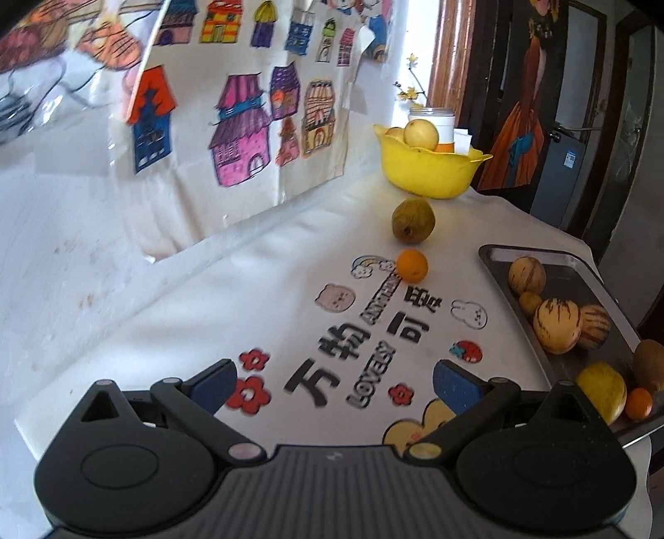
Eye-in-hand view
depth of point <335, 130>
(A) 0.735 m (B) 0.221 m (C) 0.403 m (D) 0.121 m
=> (C)
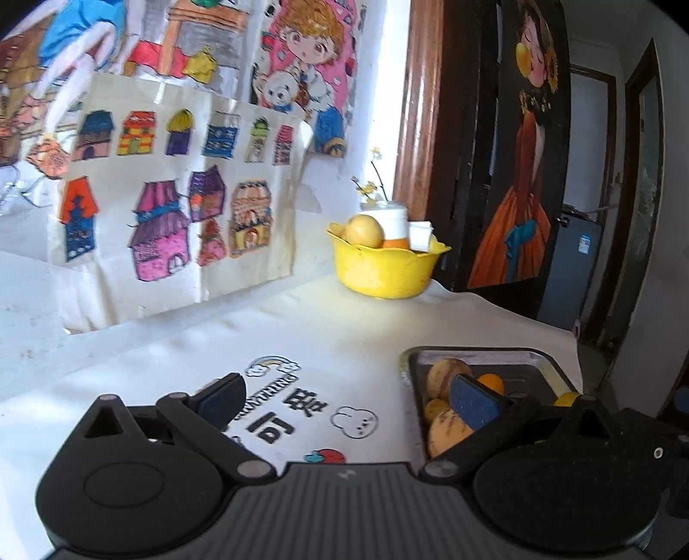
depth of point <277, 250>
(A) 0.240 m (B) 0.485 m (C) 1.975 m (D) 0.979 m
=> (B)
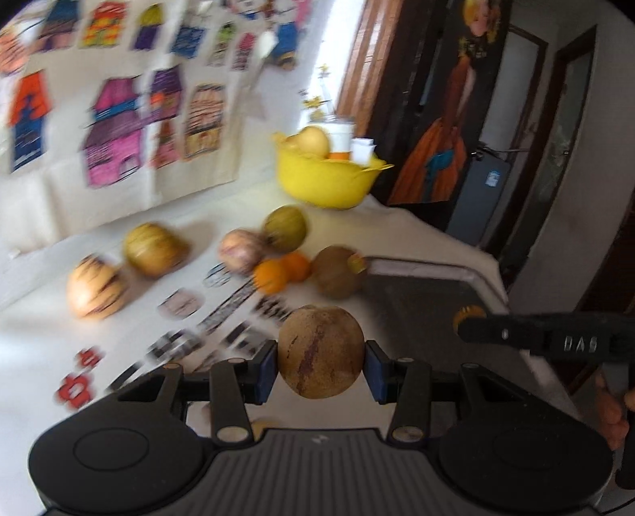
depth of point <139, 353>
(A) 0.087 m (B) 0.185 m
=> (B)
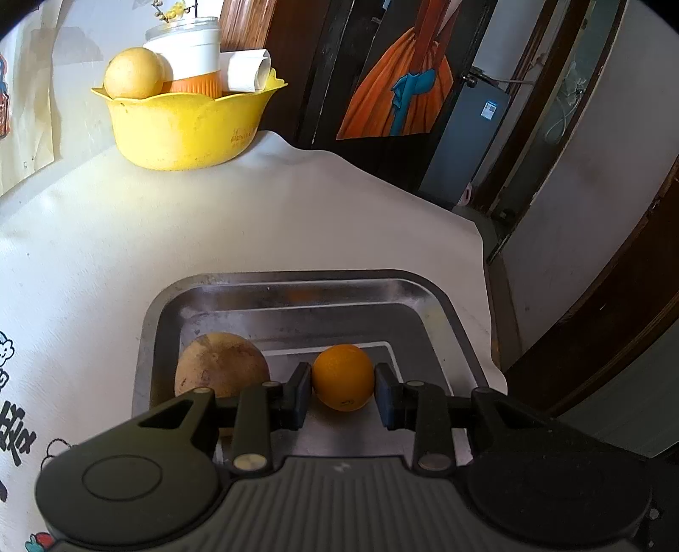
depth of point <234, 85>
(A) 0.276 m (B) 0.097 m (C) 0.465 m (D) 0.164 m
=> (A)
